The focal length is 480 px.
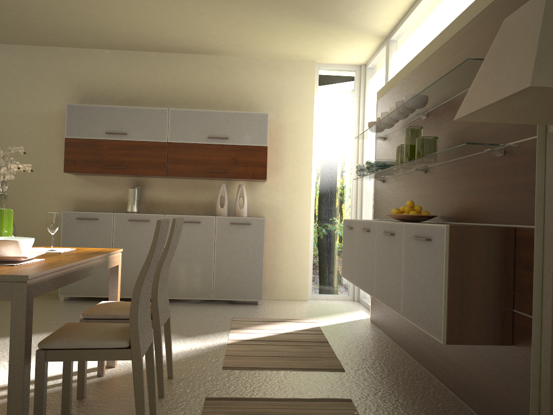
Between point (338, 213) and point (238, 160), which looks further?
point (338, 213)

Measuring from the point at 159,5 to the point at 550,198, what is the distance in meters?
4.03

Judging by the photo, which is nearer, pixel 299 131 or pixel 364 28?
pixel 364 28

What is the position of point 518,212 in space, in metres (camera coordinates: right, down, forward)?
(1.16, 0.02, 2.29)

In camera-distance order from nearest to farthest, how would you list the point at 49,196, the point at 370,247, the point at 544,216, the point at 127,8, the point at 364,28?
the point at 544,216 < the point at 370,247 < the point at 127,8 < the point at 364,28 < the point at 49,196

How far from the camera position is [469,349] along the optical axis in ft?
8.97

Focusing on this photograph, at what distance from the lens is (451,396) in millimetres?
2877

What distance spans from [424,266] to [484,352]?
566mm

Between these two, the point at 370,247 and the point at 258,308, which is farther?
the point at 258,308

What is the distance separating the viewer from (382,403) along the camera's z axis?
2.74 meters

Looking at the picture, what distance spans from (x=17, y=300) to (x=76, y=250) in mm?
1194

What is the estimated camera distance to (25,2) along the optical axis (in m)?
4.57

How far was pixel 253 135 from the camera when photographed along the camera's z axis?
5.58 meters

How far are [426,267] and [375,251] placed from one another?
1024mm

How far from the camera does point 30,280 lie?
6.26 ft

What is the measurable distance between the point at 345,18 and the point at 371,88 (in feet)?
4.20

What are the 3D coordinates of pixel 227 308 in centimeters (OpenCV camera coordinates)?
(-55, 112, 532)

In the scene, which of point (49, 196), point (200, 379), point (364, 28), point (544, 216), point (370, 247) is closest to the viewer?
point (544, 216)

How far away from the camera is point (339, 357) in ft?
11.8

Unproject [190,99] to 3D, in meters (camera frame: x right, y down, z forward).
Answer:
(-1.06, -1.32, 5.88)

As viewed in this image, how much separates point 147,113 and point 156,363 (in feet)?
11.5

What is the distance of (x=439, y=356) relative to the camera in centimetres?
314

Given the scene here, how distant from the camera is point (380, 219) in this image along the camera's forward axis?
4.64 meters
